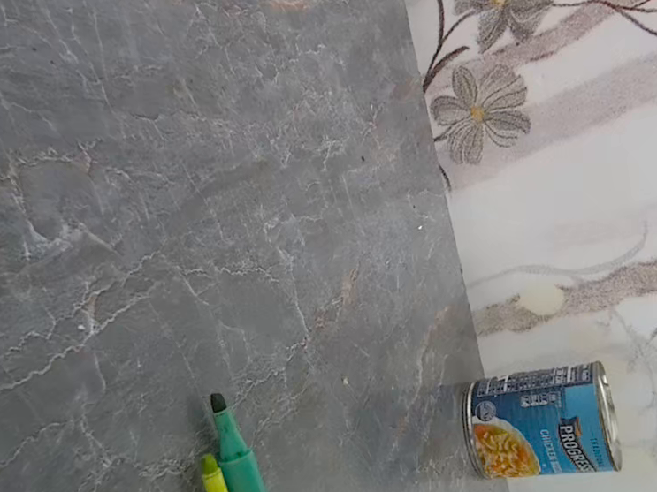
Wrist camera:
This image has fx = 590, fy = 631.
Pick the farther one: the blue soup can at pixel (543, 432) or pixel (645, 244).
pixel (645, 244)

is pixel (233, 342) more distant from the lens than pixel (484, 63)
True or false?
false

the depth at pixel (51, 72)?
219 mm

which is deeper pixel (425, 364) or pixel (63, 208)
pixel (425, 364)

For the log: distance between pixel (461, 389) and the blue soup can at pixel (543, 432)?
78 mm

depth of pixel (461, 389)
517 mm

